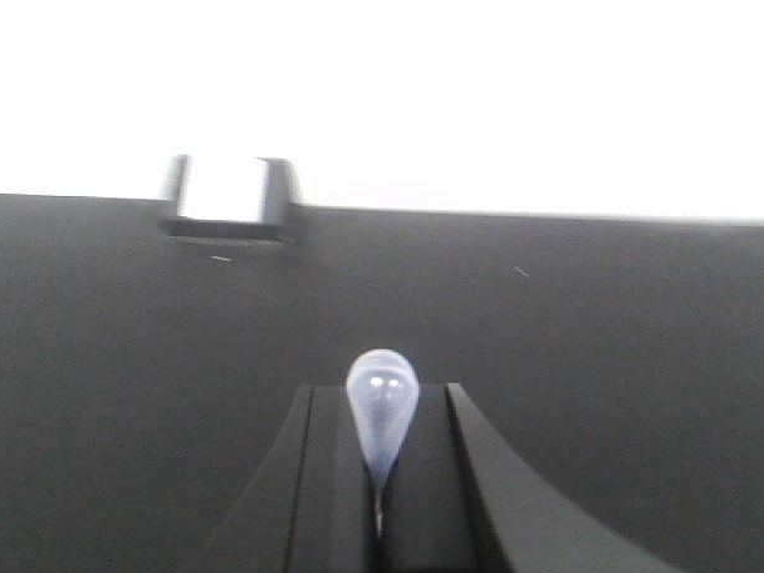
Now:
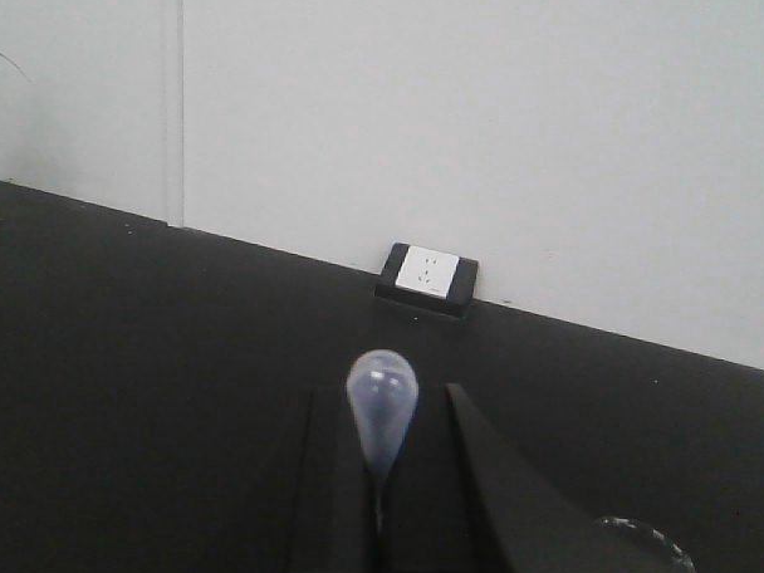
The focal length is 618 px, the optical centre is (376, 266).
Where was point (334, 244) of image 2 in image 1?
[103, 173]
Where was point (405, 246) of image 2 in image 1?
[188, 159]
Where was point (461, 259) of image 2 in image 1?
[267, 162]
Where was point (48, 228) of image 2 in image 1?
out of view
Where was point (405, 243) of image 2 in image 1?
[186, 154]
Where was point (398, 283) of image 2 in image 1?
[191, 214]
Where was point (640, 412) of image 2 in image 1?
[504, 325]
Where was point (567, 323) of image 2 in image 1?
[415, 213]
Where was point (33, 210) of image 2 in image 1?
out of view
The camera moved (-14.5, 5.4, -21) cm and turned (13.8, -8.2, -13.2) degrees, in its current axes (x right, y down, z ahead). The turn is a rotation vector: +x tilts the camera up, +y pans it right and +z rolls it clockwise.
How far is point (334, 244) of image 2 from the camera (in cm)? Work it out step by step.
In image 1: (103, 173)
Lens distortion: small
Without the rotation = (103, 173) rotated by (-13.8, 8.2, 13.2) degrees = (216, 276)
Parallax in x = 216 − 334 = -118 px
Pixels from centre = 216 − 376 = -160 px
Depth = (focal length × move right − pixels from centre × move ahead) / parallax = (618 × (-14.5) − (-160) × (-21)) / (-118) = (-8961 − 3360) / (-118) = -12321 / (-118) = 104.4 cm
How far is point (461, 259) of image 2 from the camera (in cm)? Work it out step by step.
In image 1: (267, 162)
Lens distortion: small
Without the rotation = (267, 162) rotated by (-13.8, 8.2, 13.2) degrees = (366, 300)
Parallax in x = 366 − 461 = -95 px
Pixels from centre = 366 − 376 = -10 px
Depth = (focal length × move right − pixels from centre × move ahead) / parallax = (618 × (-14.5) − (-10) × (-21)) / (-95) = (-8961 − 210) / (-95) = -9171 / (-95) = 96.5 cm
